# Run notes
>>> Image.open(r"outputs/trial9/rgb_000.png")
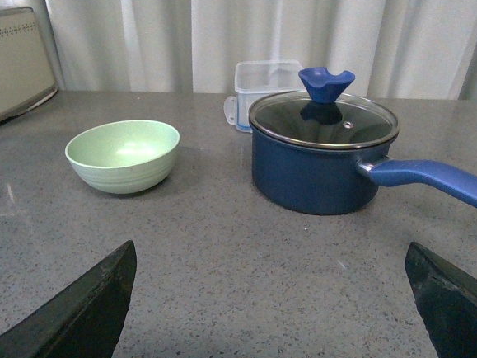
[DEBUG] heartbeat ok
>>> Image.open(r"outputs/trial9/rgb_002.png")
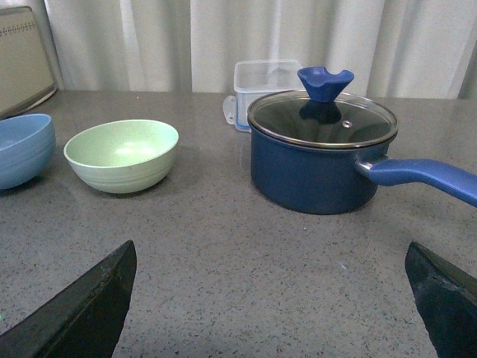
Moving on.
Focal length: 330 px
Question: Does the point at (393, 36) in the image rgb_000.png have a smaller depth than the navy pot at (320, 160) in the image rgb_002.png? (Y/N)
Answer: N.

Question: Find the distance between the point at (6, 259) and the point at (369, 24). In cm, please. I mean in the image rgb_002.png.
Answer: 69.8 centimeters.

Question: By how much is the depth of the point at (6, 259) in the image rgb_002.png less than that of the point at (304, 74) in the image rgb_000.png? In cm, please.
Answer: 5.9 centimeters.

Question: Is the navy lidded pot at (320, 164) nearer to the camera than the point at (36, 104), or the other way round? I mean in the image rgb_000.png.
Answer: The navy lidded pot at (320, 164).

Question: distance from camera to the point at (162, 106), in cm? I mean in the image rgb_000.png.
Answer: 67.0 centimeters.

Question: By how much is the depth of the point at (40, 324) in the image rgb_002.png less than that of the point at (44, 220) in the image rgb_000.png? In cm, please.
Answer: 29.3 centimeters.

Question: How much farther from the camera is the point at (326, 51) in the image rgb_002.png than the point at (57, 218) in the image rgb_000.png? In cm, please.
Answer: 35.2 centimeters.

